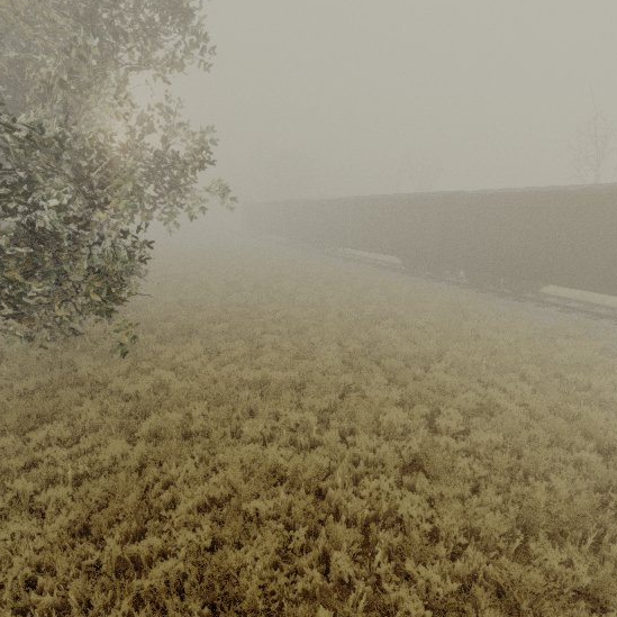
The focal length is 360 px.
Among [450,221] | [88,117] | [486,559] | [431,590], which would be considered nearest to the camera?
[431,590]

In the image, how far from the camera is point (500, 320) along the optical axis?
48.0ft

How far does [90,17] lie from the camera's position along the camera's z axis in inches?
323

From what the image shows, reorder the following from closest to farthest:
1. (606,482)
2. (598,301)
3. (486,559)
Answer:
(486,559), (606,482), (598,301)

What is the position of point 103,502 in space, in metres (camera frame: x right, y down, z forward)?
(-3.36, 3.19, 5.69)

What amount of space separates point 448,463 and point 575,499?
183 cm

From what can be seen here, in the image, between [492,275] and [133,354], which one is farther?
[492,275]

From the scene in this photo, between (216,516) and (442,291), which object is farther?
(442,291)

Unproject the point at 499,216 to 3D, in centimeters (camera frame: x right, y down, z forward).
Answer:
(879, -420, 1691)

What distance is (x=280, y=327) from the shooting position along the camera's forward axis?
1379 centimetres

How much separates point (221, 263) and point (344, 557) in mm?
26978

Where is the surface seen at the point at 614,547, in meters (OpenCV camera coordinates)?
(4.27, 3.36, 4.87)

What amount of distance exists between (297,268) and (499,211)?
1412cm

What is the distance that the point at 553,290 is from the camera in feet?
62.8

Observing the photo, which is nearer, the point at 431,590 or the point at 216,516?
the point at 431,590

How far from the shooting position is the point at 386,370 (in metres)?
10.5

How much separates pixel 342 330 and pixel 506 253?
9302 millimetres

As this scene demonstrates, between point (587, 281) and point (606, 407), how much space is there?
734 cm

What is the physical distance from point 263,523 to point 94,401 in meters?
5.38

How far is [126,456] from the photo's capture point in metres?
6.67

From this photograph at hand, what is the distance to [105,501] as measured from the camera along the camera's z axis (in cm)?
523

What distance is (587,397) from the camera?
888 centimetres

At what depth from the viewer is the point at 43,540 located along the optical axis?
5101 mm
